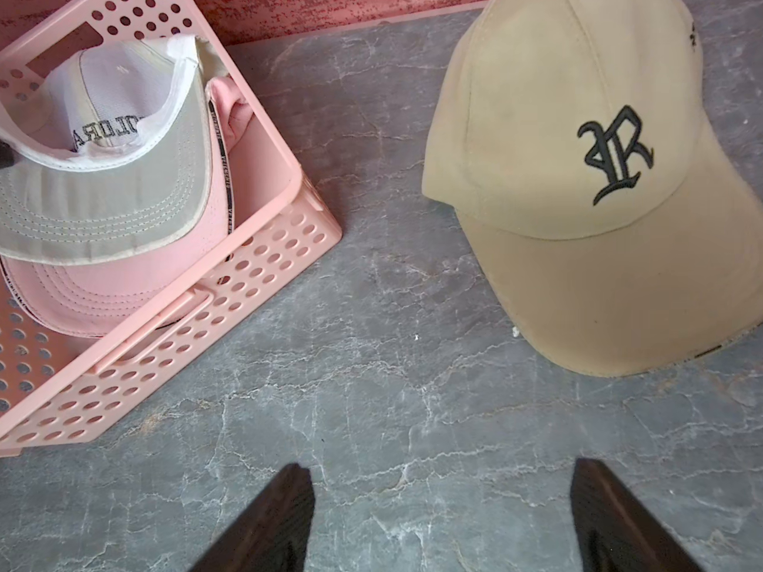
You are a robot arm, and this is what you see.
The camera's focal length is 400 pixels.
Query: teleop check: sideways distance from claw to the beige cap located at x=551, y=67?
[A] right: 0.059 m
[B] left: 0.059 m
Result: [A]
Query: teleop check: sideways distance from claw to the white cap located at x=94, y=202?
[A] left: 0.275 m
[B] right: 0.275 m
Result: [A]
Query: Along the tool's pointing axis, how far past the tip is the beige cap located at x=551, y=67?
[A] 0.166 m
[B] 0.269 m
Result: [A]
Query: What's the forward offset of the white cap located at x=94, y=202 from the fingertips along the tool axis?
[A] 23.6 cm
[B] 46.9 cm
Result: [A]
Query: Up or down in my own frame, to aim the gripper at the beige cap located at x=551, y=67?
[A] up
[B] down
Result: [A]
